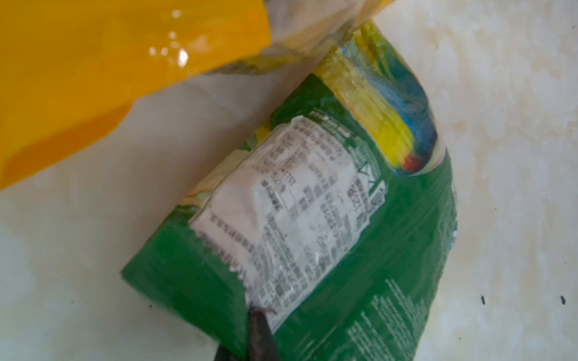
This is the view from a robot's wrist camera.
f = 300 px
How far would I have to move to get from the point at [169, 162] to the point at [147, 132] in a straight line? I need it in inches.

About 0.5 in.

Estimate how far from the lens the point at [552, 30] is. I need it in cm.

30.0 cm, roughly.

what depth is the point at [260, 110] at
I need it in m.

Estimated at 0.129 m.

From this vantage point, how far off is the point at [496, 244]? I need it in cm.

About 23.7 cm.

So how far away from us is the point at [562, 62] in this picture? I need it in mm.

Approximately 309 mm.

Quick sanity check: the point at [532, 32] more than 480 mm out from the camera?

nope

